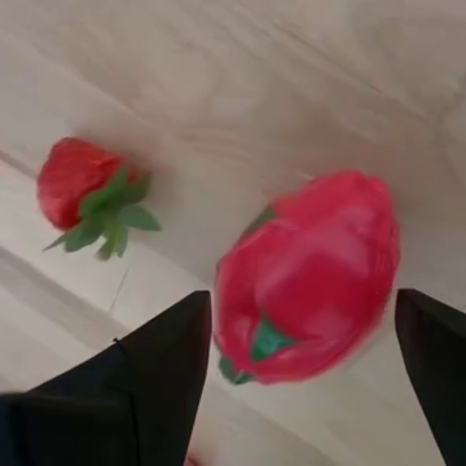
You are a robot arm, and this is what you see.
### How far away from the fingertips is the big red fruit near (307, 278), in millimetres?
12 millimetres

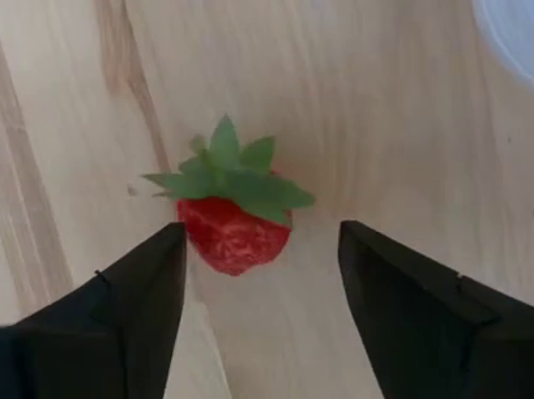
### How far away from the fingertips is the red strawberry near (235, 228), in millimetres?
8 millimetres

